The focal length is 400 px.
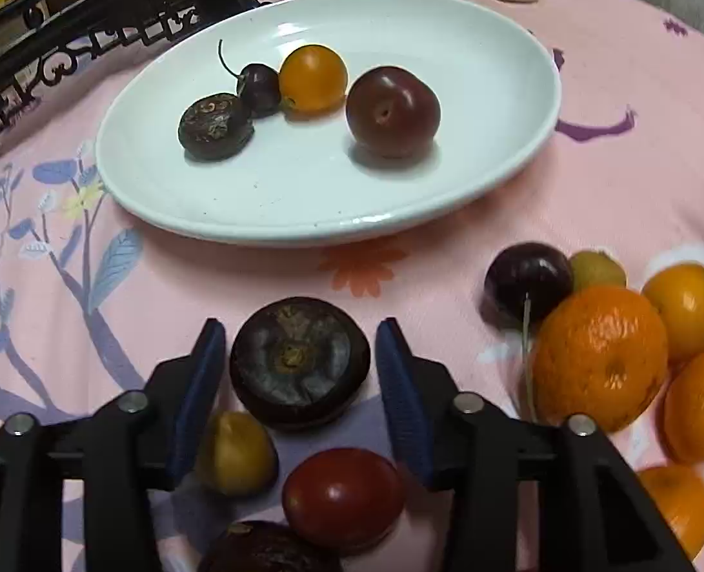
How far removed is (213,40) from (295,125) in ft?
0.418

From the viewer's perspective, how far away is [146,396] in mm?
77

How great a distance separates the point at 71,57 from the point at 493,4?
0.401 metres

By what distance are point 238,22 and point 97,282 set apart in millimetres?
226

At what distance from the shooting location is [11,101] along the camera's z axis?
22.0 cm

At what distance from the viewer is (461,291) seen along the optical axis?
14.1cm

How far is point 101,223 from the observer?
0.586 feet

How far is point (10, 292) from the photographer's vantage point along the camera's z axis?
0.161 meters

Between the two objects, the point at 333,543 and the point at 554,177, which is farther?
the point at 554,177

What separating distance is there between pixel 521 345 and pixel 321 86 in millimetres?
151

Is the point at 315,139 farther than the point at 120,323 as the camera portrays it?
Yes

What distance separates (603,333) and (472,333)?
0.158 ft

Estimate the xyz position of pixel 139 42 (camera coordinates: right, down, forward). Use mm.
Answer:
(-207, -237, 297)

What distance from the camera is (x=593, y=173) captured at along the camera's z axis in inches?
6.52

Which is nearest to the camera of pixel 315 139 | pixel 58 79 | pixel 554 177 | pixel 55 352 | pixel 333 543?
pixel 333 543

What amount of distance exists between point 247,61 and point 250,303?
0.199 metres

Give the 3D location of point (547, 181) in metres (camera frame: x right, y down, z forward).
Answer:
(0.093, -0.045, 0.166)

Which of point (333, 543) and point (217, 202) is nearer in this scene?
point (333, 543)

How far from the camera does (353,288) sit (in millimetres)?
146

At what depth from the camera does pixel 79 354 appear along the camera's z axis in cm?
13.8

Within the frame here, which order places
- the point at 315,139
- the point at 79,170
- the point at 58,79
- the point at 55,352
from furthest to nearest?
the point at 58,79, the point at 79,170, the point at 315,139, the point at 55,352

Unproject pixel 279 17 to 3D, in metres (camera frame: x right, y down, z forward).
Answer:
(-0.051, -0.208, 0.253)

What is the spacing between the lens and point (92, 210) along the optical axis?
0.610 ft
